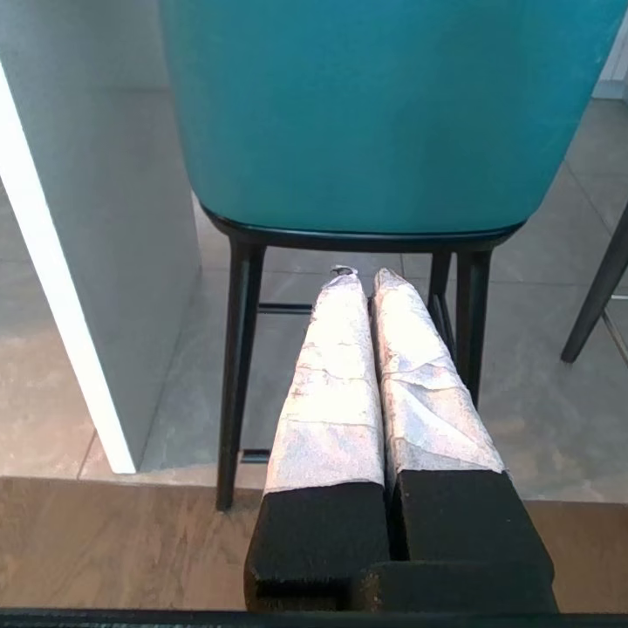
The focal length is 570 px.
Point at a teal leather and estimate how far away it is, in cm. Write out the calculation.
Location: (378, 114)
Endpoints: (178, 116), (580, 116)
Size in pixels = 580 - 178 = 402 px
True size ≈ 36.5 cm
Distance = focal length × true size / size in pixels = 570 × 36.5 / 402 = 51.8 cm
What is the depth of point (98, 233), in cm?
78.1
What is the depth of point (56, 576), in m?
0.86
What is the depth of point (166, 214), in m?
1.11
